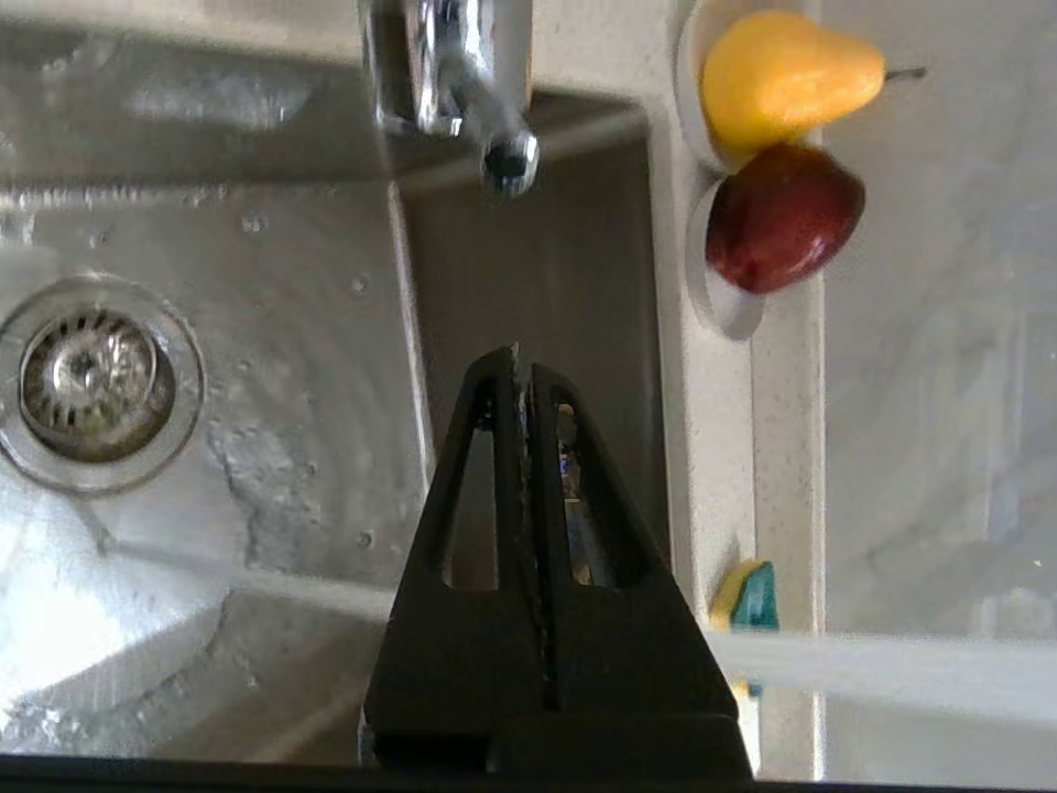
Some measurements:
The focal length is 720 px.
Counting sideways only, which of the drain or the tap sits farther from the left side of the frame? Answer: the tap
Which side of the drain, right or left in the image, would need padding to protect it from a sideways knock against the tap? Answer: right
Assuming identical actual sizes, which would cover more pixels: the drain or the tap? Answer: the tap
If you convert top-origin pixel y to y-up coordinates using y' = height - y, which has the larger y', the tap or the drain? Answer: the tap
